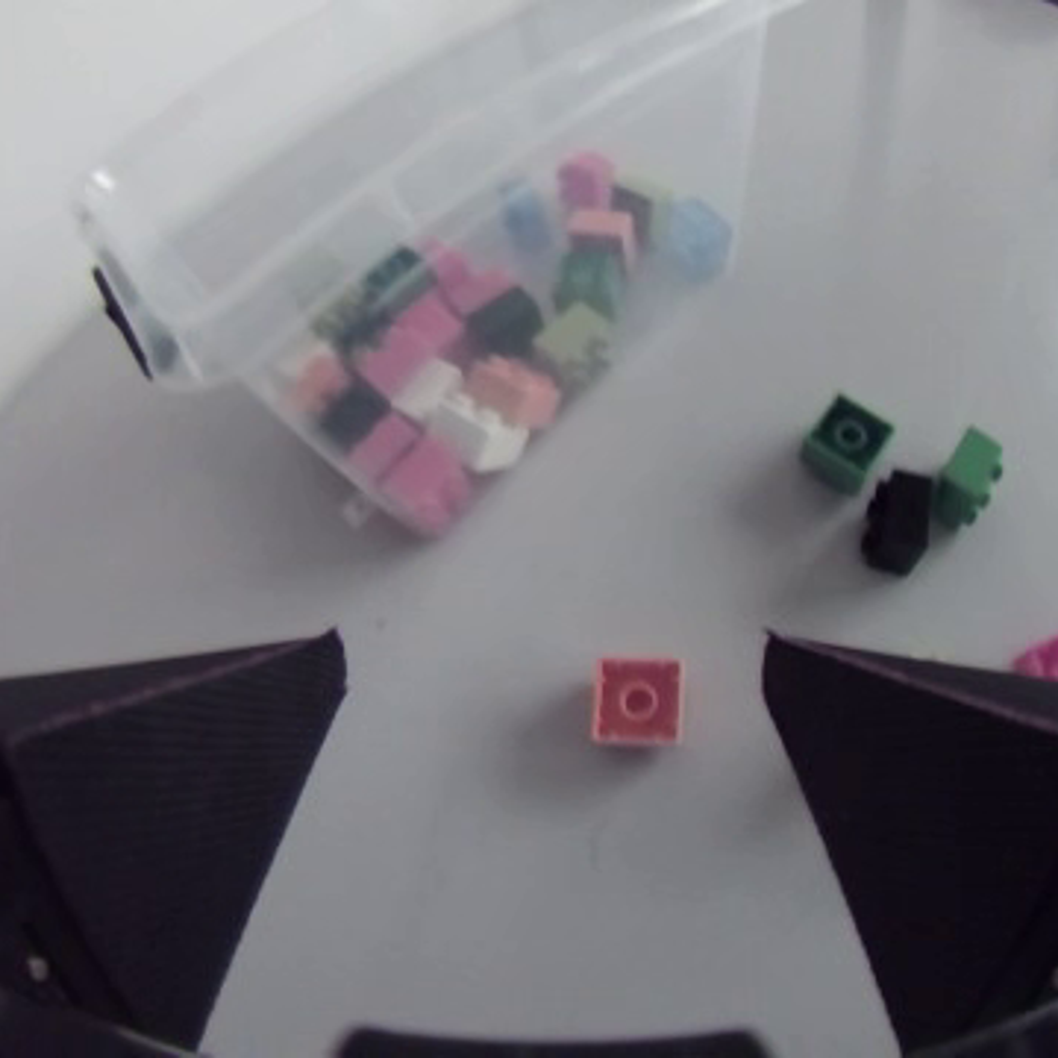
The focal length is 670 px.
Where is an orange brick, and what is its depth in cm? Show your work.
Location: (639, 700)
Endpoints: (592, 702), (680, 702)
Apparent size = 680 − 592 = 88 px
Physical size ≈ 3.2 cm
Distance from the camera = focal length × physical size / apparent size = 670 × 3.2 / 88 = 24.4 cm
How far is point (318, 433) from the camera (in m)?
0.202
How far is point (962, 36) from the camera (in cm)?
47.4
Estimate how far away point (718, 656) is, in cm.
25.2
